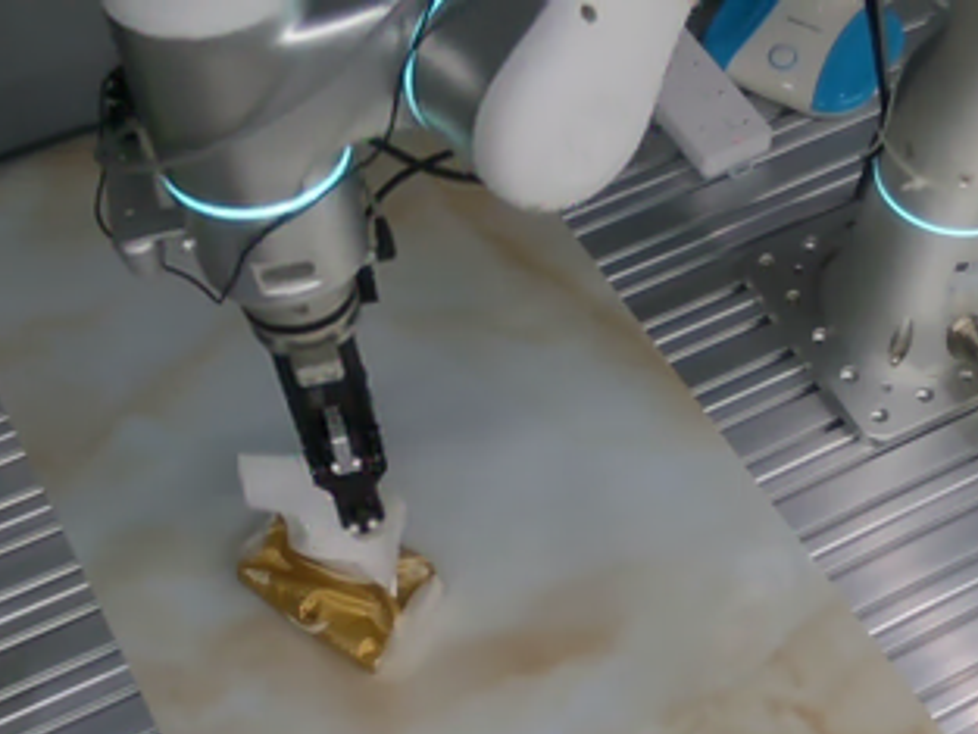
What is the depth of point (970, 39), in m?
0.942
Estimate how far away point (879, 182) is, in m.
1.095
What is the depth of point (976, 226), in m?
1.081
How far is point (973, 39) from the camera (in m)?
0.939
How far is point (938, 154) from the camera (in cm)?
102.6
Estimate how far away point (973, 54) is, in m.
0.948
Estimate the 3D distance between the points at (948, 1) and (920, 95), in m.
0.076
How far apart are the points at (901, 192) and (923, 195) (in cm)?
1.9
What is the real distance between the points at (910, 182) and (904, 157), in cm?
2.0
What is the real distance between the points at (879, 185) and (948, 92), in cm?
12.0
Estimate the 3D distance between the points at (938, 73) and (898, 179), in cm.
10.1
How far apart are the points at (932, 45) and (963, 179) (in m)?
0.101
